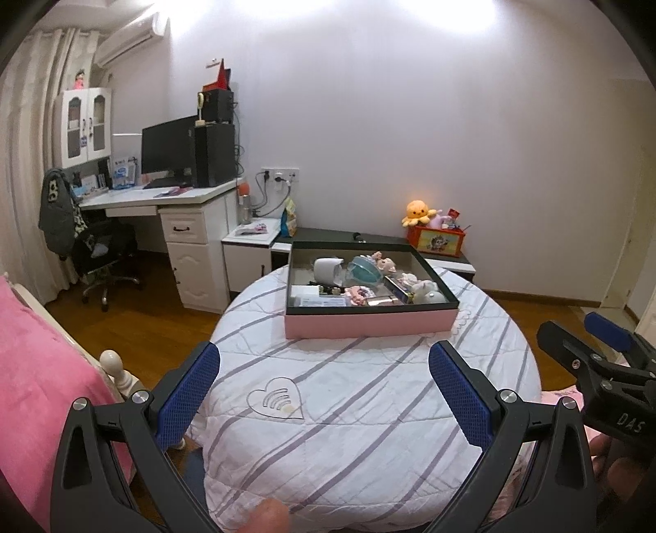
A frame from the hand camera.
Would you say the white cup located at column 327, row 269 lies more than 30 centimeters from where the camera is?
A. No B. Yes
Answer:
B. Yes
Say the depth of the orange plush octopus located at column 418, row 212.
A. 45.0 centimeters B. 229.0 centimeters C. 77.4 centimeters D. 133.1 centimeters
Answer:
D. 133.1 centimeters
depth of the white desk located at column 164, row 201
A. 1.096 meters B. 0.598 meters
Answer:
A. 1.096 meters
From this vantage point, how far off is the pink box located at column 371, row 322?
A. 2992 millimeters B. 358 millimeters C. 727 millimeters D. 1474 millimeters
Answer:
B. 358 millimeters
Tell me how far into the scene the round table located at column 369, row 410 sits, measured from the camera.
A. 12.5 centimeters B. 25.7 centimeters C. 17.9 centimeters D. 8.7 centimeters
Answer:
B. 25.7 centimeters
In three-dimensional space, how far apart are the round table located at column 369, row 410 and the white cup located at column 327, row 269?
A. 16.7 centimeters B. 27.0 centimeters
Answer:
B. 27.0 centimeters
